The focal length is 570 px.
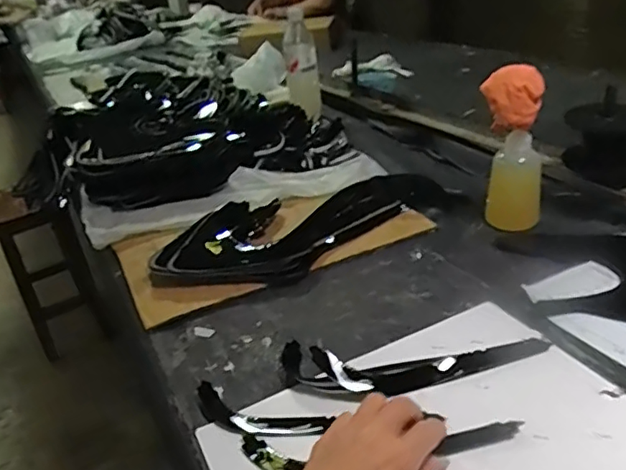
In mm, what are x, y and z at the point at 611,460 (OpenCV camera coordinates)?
(216, 163, 413)

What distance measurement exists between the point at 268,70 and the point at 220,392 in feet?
3.898

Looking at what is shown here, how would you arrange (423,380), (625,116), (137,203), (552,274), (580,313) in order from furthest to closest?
(137,203) > (625,116) > (552,274) > (580,313) > (423,380)

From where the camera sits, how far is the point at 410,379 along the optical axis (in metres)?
0.499

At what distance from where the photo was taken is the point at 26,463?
1.600 m

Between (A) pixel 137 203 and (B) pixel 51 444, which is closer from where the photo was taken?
(A) pixel 137 203

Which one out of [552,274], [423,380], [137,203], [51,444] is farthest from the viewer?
[51,444]

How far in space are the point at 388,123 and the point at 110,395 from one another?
112.1cm

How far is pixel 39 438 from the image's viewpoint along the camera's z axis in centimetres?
164.0

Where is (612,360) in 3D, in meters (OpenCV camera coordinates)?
(0.264, 0.110, 0.504)

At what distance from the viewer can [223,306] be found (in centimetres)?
66.3

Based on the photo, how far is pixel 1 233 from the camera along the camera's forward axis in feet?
5.883

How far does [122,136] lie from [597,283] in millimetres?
731

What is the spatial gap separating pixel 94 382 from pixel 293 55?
3.730 feet

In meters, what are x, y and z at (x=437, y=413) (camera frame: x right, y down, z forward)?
(0.103, 0.147, 0.472)

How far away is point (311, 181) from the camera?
922 mm

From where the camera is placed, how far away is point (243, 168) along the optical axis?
95.8 centimetres

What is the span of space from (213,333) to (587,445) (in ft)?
1.210

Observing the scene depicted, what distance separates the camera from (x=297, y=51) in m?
1.198

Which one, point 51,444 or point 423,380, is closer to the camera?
point 423,380

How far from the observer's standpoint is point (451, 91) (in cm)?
181.6

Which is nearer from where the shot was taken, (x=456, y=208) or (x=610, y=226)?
(x=610, y=226)

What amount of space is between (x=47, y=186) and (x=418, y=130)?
2.707 ft
